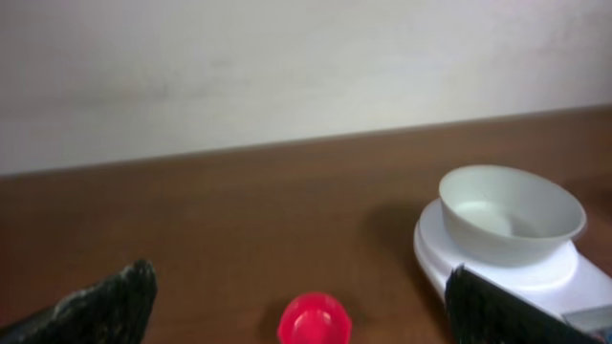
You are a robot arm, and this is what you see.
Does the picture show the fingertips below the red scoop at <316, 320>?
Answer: No.
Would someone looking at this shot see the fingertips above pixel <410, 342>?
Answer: Yes.
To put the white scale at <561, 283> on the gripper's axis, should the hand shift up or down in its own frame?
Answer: To aim directly at the white scale at <561, 283>, the end effector must shift, in its own frame, down.
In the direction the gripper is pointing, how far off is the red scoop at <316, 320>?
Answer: I'd say 11.7 cm.
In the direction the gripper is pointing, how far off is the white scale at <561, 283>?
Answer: I'd say 13.2 cm.
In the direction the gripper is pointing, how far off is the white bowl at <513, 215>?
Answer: I'd say 21.0 cm.
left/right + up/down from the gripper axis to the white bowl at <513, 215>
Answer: In the gripper's frame, pointing the fingers straight at the white bowl at <513, 215> calls for a shift of 22.5 cm right and 11.7 cm down.
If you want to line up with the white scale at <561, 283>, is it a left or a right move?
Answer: Right!
